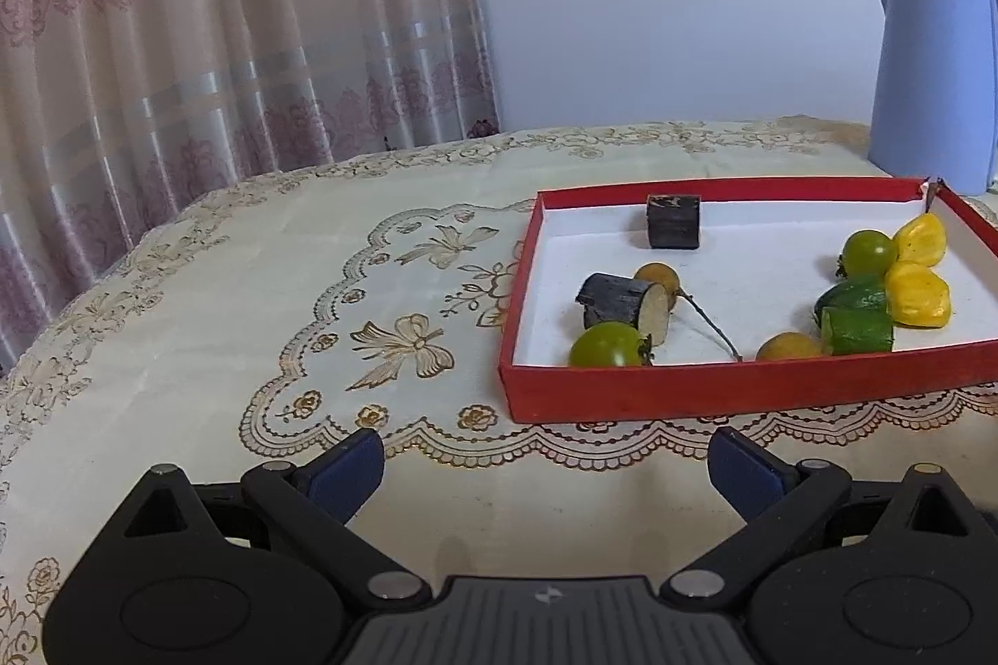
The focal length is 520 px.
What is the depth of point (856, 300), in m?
0.220
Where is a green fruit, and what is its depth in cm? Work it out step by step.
Position in the image: (610, 344)
Edges: (573, 344), (642, 344)
Size in the image = 642 - 573 = 69 px
Real size ~ 2.9 cm
Depth = focal length * real size / size in the image = 520 * 2.9 / 69 = 21.9 cm
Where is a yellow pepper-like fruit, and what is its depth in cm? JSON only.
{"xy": [921, 241], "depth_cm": 26.5}
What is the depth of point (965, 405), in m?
0.187
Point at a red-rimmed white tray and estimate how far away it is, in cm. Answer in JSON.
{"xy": [771, 235], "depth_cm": 33.1}
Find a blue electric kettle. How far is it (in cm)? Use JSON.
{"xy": [939, 123], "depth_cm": 36.6}
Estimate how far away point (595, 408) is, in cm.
21.1
